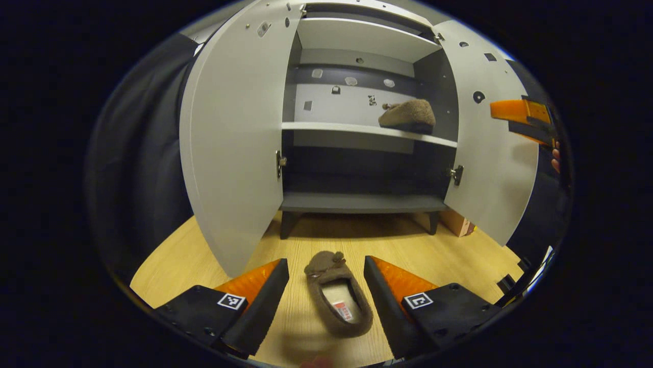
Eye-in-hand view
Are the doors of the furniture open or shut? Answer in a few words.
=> Both wide open
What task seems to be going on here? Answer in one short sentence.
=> A pair of brown slippers seems to be being put away in a cabinet.
From where this photo was taken, how far away is the point at x=359, y=170? Round it. Answer in a sentence.
=> It's about 64cm away.
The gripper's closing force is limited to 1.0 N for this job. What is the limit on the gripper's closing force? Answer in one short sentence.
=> The closing force is limited to 1.0 N.
Range to the wooden floor near x=204, y=255? Round it. Tell me briefly.
=> 30cm.
Along the viewing direction, how far away is the shelf near x=360, y=129? Round it. Tell me briefly.
=> Close to 32cm.
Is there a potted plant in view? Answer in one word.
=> No
